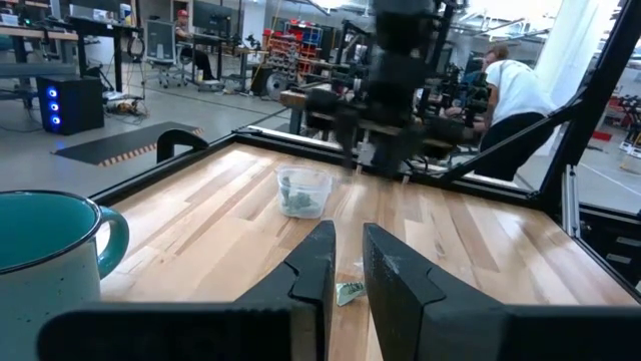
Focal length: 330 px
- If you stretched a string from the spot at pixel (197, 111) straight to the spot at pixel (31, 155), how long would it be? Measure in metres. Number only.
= 1.83
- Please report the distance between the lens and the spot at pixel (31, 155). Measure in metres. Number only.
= 2.40
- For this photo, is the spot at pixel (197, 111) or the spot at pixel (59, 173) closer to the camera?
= spot at pixel (59, 173)
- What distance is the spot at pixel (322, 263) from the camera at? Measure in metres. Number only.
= 0.08
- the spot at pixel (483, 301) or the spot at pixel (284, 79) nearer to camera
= spot at pixel (483, 301)
